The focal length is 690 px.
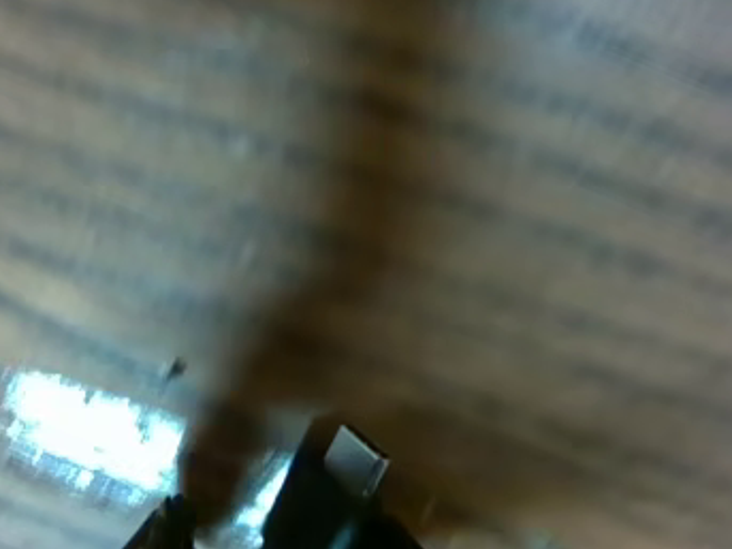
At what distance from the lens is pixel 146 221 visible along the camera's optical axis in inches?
3.39

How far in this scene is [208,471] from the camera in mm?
98

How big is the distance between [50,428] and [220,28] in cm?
6.0

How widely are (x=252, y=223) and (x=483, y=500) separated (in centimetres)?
5.2

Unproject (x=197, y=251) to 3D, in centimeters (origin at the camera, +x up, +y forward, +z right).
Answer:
(0.3, 8.8, -2.2)

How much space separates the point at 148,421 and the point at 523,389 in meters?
0.05

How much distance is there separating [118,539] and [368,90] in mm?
75

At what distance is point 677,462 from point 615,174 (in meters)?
0.04

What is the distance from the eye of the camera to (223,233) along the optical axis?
87 millimetres

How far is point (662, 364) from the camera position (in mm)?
94

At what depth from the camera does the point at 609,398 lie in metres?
0.10

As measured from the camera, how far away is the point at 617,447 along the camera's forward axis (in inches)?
3.86

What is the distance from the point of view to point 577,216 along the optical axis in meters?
0.09

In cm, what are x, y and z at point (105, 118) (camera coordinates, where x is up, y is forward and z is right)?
(1.9, 8.2, -3.2)

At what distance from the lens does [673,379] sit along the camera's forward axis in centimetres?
9.5

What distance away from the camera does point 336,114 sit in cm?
8.3

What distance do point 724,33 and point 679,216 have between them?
0.02m

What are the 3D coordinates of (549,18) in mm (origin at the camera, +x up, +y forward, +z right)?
(29, 80, 20)
